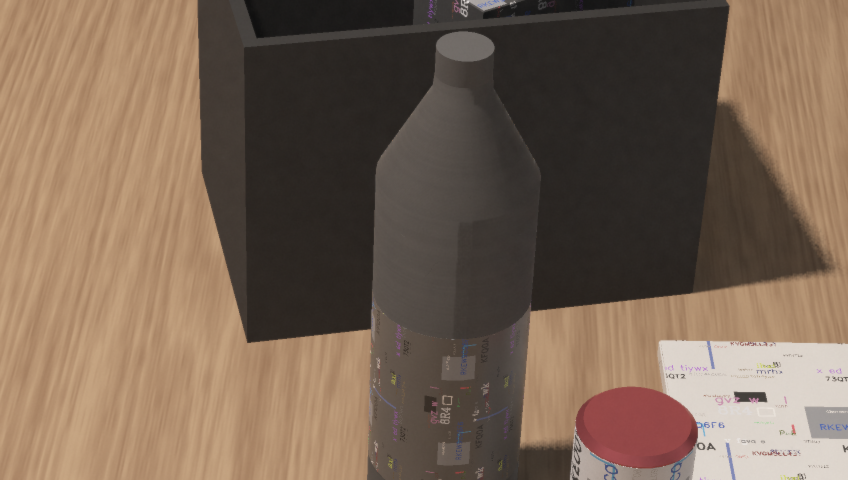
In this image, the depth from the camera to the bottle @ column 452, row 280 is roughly 1.2 metres.
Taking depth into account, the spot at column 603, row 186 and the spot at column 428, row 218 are 0.3 metres apart.
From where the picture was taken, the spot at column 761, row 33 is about 1.8 metres away.
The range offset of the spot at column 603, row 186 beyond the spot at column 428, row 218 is 0.3 metres.
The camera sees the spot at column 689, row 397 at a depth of 1.4 metres.
